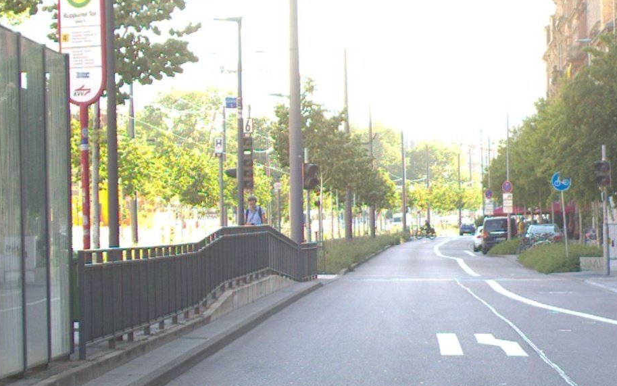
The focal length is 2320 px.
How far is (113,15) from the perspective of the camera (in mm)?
23001

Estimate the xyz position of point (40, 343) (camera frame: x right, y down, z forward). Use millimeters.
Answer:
(-2057, 1153, 17933)

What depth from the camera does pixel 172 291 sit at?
25753 millimetres

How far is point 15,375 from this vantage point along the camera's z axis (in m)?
16.8

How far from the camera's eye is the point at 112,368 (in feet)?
65.7

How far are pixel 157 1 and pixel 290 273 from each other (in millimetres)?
19463

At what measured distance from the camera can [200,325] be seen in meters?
28.1

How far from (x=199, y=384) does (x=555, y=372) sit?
4165 mm

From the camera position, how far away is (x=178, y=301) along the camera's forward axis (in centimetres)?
2654

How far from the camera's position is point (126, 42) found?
904 inches

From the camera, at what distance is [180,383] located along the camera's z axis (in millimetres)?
20764

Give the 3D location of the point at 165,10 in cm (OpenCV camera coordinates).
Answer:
(-155, -198, 2548)

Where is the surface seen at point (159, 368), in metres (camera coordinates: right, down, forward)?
(-1.40, 1.64, 21.88)

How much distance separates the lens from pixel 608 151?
72588 millimetres
